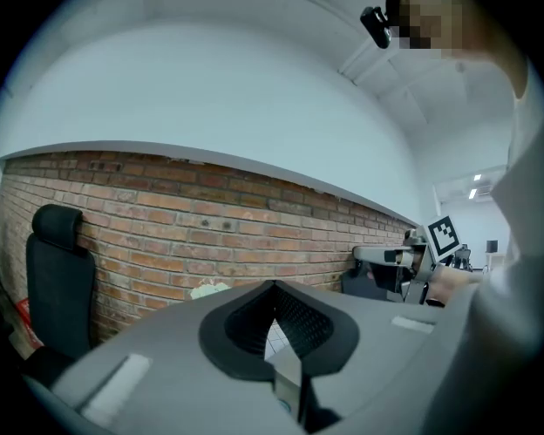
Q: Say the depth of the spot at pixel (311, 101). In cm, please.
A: About 56.1 cm.
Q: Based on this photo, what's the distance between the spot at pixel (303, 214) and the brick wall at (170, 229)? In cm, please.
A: About 58.4 cm.
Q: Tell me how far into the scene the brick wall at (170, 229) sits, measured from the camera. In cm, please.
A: About 42.7 cm.
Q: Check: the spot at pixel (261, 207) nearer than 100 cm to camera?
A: Yes.
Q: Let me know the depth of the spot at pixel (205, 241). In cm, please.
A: About 47.1 cm.
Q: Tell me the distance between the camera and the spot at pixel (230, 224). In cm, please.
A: About 51.1 cm.
